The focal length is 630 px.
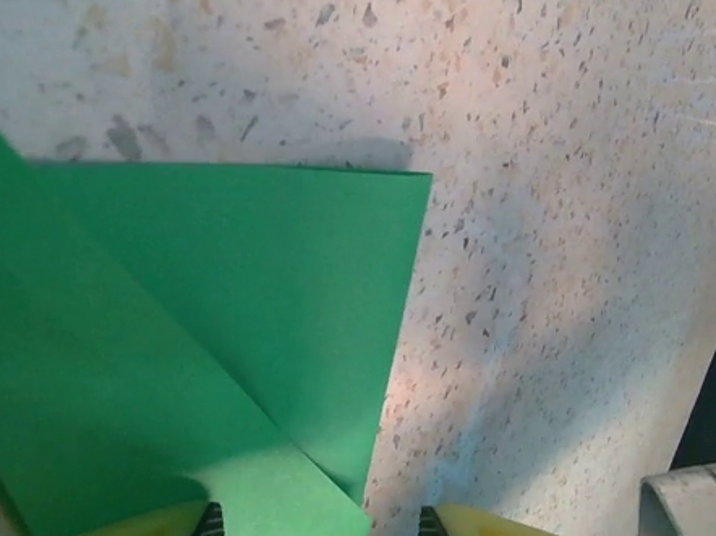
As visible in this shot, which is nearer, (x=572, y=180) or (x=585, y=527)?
(x=572, y=180)

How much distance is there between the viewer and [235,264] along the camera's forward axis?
3.20 inches

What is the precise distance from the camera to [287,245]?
0.287 ft

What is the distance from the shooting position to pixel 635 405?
0.34 m

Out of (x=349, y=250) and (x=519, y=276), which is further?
(x=519, y=276)

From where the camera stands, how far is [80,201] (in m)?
0.06

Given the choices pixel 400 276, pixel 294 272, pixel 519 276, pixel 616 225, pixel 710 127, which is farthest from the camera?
pixel 710 127

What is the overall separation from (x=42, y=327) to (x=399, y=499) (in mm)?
105

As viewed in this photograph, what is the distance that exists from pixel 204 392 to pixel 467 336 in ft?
0.26

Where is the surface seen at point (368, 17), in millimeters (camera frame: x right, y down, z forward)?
(1, -35, 90)

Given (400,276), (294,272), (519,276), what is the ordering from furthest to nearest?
(519,276)
(400,276)
(294,272)

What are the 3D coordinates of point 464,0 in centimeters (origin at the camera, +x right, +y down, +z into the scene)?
(1.7, -4.4, 10.7)

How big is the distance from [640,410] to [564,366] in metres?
0.17

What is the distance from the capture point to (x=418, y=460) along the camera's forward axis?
147 millimetres

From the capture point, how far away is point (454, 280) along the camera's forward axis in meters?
0.13

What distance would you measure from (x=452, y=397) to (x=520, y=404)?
50 millimetres

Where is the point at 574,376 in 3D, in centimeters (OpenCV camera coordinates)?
(7.7, 3.9, 23.0)

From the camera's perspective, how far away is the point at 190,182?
0.238 ft

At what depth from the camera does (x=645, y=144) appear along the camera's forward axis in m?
0.21

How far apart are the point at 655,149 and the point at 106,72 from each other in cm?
20.2

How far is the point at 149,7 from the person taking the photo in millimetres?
64

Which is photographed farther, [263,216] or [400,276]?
[400,276]

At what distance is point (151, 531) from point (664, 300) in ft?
0.97
